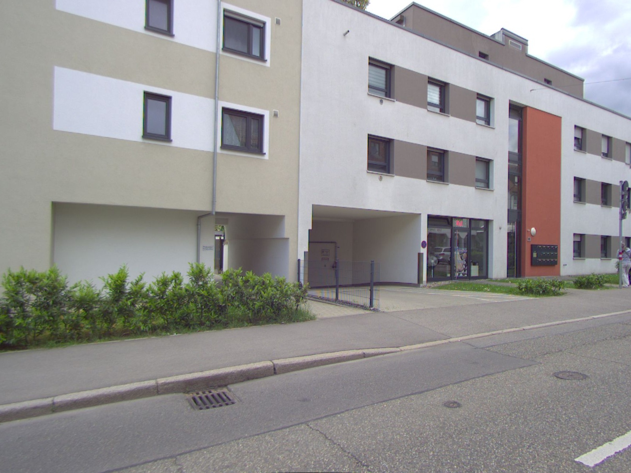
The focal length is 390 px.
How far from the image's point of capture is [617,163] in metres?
24.4

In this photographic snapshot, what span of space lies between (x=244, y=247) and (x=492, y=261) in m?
11.4

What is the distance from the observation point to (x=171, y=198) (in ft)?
35.6

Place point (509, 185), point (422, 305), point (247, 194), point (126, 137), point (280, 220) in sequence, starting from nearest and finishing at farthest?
point (422, 305)
point (126, 137)
point (247, 194)
point (280, 220)
point (509, 185)

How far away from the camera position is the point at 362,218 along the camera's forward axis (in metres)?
19.3

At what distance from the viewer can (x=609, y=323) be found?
8117mm

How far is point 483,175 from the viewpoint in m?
18.2

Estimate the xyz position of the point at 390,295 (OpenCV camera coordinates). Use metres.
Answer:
(2.15, 1.62, 11.10)

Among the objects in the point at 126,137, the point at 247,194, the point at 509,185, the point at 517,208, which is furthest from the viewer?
the point at 509,185

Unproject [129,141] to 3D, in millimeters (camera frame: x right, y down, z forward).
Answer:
(-4938, -2418, 10321)

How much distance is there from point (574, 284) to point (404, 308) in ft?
29.7

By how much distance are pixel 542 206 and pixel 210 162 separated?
56.8 ft

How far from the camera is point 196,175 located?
11.2 metres

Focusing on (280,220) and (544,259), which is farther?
(544,259)

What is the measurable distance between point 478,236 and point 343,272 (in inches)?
275

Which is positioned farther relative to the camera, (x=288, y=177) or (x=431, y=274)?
(x=431, y=274)

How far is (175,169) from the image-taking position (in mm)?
10895

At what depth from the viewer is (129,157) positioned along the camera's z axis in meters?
10.3

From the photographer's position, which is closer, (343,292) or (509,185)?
(343,292)

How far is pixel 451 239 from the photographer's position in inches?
800

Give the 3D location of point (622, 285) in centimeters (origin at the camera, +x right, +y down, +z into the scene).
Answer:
(1070, 166, 1353)

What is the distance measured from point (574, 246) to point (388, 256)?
1253 centimetres

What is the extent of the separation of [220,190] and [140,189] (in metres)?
2.18
